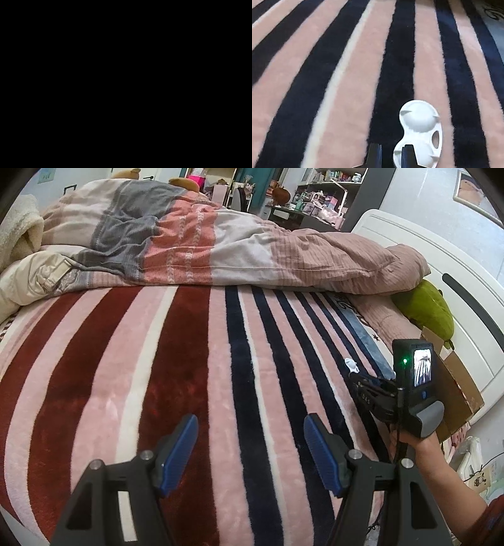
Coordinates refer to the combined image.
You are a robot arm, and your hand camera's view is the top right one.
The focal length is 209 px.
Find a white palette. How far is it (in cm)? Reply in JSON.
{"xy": [420, 134], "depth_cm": 14.6}
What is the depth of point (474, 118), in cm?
17.3
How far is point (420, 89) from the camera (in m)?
0.184
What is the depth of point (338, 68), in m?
0.183
